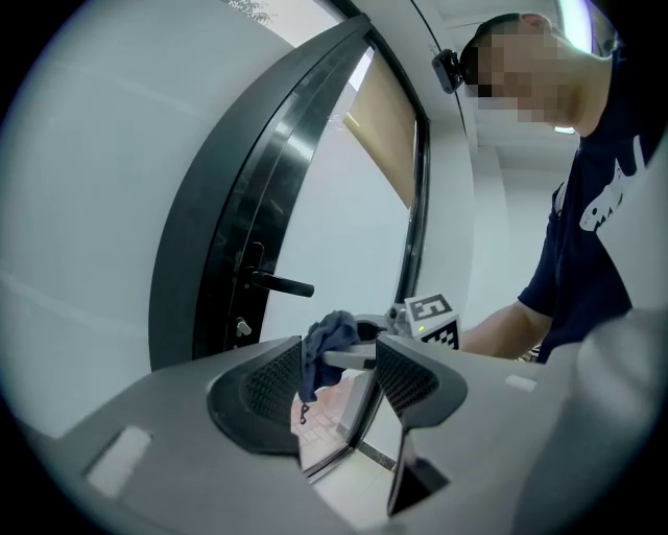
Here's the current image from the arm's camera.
How far does the camera sit from the cloth near column 325, row 336?
Answer:
about 19.3 cm
Would you say the spot at column 194, row 246 or the spot at column 360, row 335 is farther from the camera?
Answer:
the spot at column 360, row 335
Using depth, how far is the spot at column 360, row 335 from the cloth near column 325, row 336?
Answer:
about 7.9 cm
Please report the distance between the lens and the spot at column 267, row 249.
Answer:
about 27.0 cm
Tell me how far it is between the handle near column 279, row 284 and the spot at column 194, row 246.
Answer:
about 13.1 cm
Compute the depth of the handle near column 279, row 284 in camera coordinates.
Answer:
about 24.0 cm
I want to know how far the spot at column 403, row 234 is from the camera.
Answer:
about 73.4 cm
